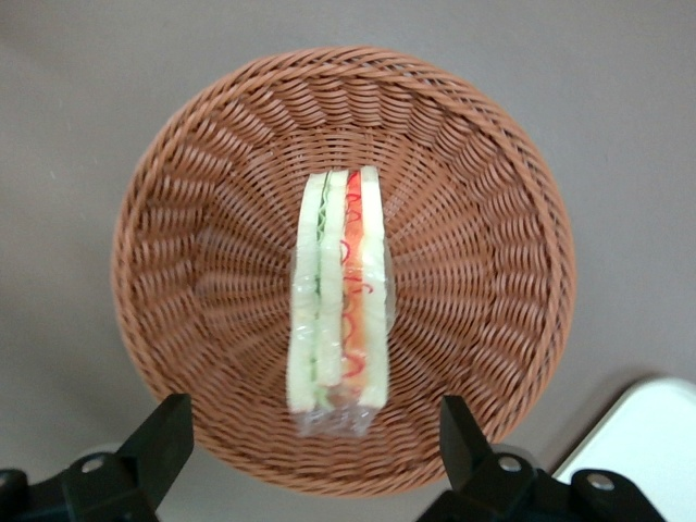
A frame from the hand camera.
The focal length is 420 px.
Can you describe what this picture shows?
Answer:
A wrapped sandwich lies in a round brown wicker basket on a grey surface, with two black gripper fingers at the bottom and part of a white object at the lower right.
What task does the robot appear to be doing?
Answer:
Picking up or placing an item
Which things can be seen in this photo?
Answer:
Wicker basket, wrapped sandwich, black gripper fingers, white object with rounded corner
Compute the depth of pixel 16,407 in camera coordinates.
Answer:
approximately 0.355 m
